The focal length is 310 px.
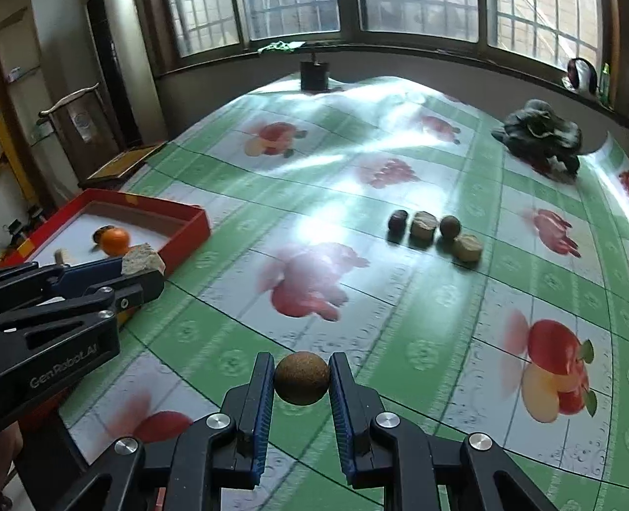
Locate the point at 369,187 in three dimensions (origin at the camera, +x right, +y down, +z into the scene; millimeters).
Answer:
(64, -80, 348)

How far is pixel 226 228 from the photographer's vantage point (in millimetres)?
310

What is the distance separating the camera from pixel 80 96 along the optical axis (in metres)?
1.189

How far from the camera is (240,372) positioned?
0.608ft

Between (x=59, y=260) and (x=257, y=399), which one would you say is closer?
(x=257, y=399)

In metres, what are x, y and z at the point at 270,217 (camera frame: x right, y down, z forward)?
(-0.046, -0.041, 0.317)

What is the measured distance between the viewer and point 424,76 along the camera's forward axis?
1107mm

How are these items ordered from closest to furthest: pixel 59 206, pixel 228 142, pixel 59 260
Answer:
1. pixel 59 260
2. pixel 228 142
3. pixel 59 206

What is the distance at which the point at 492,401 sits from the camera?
15.4cm

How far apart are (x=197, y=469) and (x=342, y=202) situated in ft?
0.983

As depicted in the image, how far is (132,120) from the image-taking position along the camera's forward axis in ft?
5.035

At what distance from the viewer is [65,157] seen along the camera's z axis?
141.0 cm

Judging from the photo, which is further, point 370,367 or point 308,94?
point 308,94

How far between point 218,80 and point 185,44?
61.0cm

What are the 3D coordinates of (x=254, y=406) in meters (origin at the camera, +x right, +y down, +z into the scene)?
(-0.017, 0.044, 0.081)

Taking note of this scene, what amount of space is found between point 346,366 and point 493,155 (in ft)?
1.556

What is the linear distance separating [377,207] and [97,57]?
201.6 cm

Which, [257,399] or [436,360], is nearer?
[257,399]

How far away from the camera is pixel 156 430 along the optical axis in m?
0.152

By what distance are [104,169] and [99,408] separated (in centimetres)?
170.7

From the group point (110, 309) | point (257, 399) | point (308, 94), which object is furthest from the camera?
point (308, 94)

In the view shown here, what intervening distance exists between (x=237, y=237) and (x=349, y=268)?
0.117 m

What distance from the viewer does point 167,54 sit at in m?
1.609
